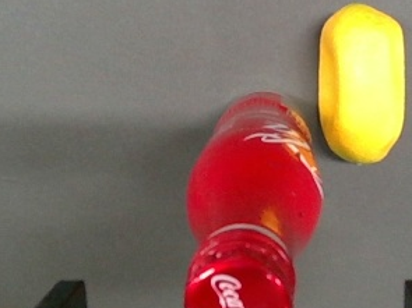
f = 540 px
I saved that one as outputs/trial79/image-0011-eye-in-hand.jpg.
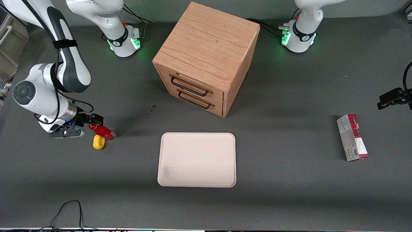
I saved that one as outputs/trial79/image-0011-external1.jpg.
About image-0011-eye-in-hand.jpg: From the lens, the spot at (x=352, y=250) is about 32 cm away.
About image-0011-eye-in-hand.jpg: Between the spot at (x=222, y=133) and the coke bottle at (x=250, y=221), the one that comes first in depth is the coke bottle at (x=250, y=221).
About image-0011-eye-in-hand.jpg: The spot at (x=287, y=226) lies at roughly 16 cm from the camera.
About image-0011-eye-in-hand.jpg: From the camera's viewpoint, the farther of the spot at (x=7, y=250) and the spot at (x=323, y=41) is the spot at (x=7, y=250).
